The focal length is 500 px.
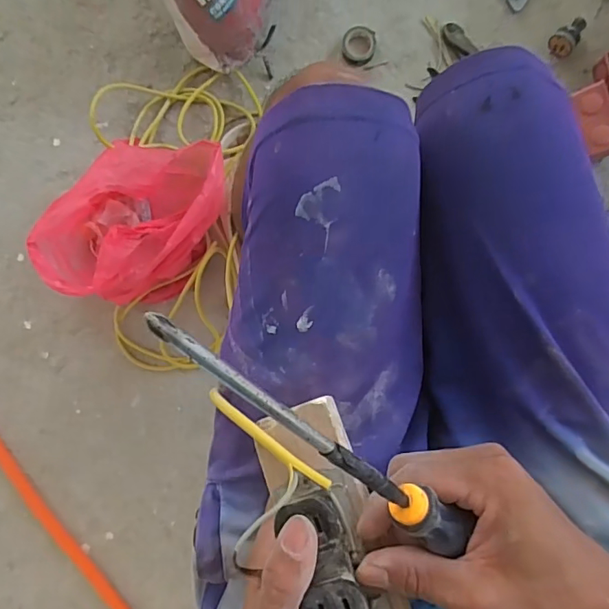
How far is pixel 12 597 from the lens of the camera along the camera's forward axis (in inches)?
32.31

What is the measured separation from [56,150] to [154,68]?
20.8cm

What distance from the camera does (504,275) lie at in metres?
0.295

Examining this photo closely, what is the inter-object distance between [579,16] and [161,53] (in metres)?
0.647

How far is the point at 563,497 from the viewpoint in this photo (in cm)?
29.5

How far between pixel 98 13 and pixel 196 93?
22.0cm

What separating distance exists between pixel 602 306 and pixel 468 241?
0.086m

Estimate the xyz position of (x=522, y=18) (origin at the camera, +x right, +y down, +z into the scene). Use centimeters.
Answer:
(33.3, -43.6, 75.8)

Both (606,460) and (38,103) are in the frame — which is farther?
(38,103)

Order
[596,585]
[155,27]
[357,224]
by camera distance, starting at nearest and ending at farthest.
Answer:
[596,585] < [357,224] < [155,27]

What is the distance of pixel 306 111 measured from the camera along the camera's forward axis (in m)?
0.286

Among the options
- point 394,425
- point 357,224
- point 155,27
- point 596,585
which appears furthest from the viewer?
point 155,27

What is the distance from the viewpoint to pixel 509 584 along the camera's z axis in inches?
8.59

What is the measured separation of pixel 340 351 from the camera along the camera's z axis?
28.8 centimetres

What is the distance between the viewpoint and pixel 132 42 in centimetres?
80.8

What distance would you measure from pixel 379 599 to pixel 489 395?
13.3 cm

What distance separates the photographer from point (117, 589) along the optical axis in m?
0.803

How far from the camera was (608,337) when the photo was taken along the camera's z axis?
290mm

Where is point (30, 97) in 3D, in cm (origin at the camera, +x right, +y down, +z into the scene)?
(-44.9, -33.9, 81.4)

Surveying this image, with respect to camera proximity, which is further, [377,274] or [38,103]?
[38,103]

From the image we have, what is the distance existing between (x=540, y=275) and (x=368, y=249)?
0.337ft

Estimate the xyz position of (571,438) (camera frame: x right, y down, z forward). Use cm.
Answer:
(15.4, 7.7, 28.7)

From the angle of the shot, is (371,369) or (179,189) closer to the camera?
(371,369)
